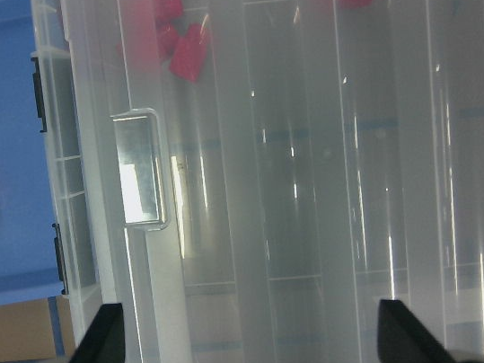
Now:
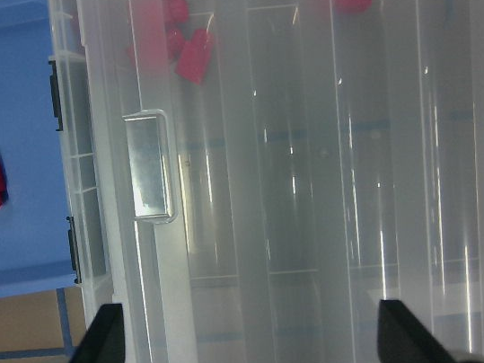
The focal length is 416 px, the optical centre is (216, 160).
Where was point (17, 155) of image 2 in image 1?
[5, 158]
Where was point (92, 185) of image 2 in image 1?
[79, 190]
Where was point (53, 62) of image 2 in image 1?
[35, 59]
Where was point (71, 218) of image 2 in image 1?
[57, 225]
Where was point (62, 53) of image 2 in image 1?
[45, 49]
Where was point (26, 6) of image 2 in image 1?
[12, 2]
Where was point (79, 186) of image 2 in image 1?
[65, 191]
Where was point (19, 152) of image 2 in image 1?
[7, 154]
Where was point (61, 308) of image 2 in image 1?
[53, 317]
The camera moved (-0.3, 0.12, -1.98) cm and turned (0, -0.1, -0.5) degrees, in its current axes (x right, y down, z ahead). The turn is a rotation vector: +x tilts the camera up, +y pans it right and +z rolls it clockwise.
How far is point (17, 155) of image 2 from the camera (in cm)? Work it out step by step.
Same point in image 1: (5, 158)
Lens distortion: small
Without the rotation = (5, 158) rotated by (0, 0.1, 0.5) degrees = (6, 156)
Parallax in x = 6 − 17 = -11 px
Pixels from centre = 6 − 216 = -210 px
Depth = (focal length × move right − pixels from centre × move ahead) / parallax = (416 × (-0.3) − (-210) × (-1.98)) / (-11) = (-124.8 − 415.8) / (-11) = -540.6 / (-11) = 49.1 cm
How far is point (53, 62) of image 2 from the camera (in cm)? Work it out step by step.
Same point in image 1: (35, 59)
Lens distortion: small
Without the rotation = (35, 59) rotated by (0, 0.1, 0.5) degrees = (37, 58)
Parallax in x = 37 − 53 = -16 px
Pixels from centre = 37 − 216 = -179 px
Depth = (focal length × move right − pixels from centre × move ahead) / parallax = (416 × (-0.3) − (-179) × (-1.98)) / (-16) = (-124.8 − 354.42) / (-16) = -479.22 / (-16) = 30.0 cm
